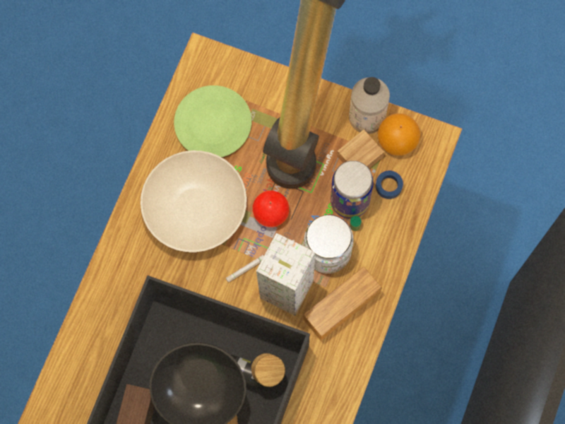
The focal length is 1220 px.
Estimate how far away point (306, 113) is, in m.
2.049
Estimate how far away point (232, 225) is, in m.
2.233
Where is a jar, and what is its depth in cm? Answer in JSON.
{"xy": [351, 189], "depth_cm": 214.0}
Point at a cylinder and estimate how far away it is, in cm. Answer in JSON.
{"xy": [355, 223], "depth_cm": 222.9}
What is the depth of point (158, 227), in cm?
223.8
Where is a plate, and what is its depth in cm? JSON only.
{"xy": [212, 120], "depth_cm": 231.7}
